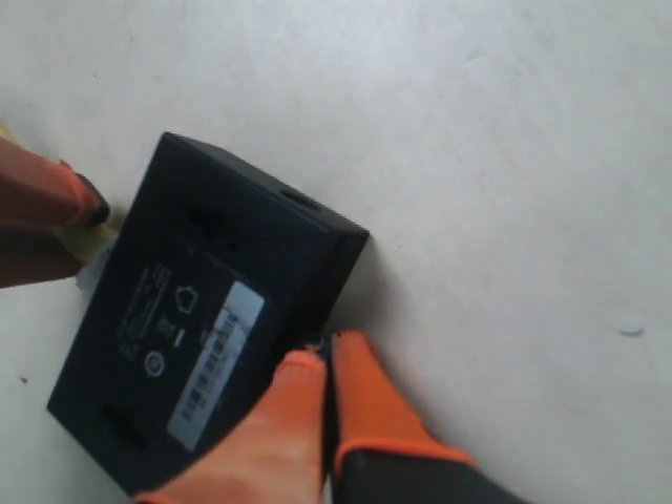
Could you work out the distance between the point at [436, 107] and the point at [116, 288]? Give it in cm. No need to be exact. 9 cm
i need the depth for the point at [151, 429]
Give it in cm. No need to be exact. 12 cm
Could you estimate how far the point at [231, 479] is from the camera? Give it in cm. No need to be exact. 6 cm
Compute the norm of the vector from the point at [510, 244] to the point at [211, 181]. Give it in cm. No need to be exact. 7 cm
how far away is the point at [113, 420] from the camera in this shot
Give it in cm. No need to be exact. 12 cm
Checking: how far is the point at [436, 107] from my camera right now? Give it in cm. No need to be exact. 12 cm
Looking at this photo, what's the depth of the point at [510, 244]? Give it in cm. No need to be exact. 11 cm
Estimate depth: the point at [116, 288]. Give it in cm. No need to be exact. 12 cm
